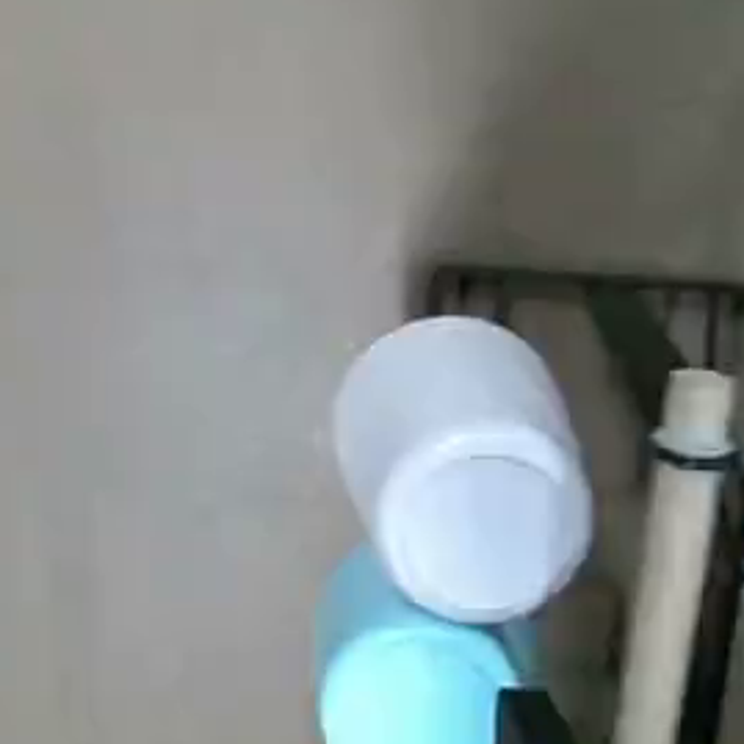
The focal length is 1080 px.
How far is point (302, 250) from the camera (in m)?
0.429
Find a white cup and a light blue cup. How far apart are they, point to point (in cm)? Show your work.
White cup: pixel (454, 441), depth ≈ 26.5 cm
Light blue cup: pixel (413, 681), depth ≈ 29.2 cm
Gap across the image ≈ 6.8 cm
Depth gap = 29.2 − 26.5 = 2.7 cm
Distance = √(gap across the image² + depth gap²) = √(6.8² + 2.7²) = 7.3 cm
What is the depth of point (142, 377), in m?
0.455
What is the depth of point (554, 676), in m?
0.457
